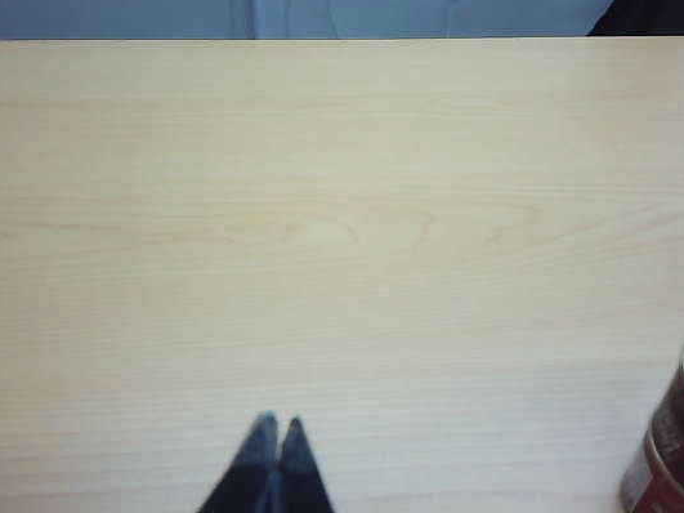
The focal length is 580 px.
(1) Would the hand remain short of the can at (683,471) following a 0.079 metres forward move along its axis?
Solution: no
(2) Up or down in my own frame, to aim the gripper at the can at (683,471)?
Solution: down
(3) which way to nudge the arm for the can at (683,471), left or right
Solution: right
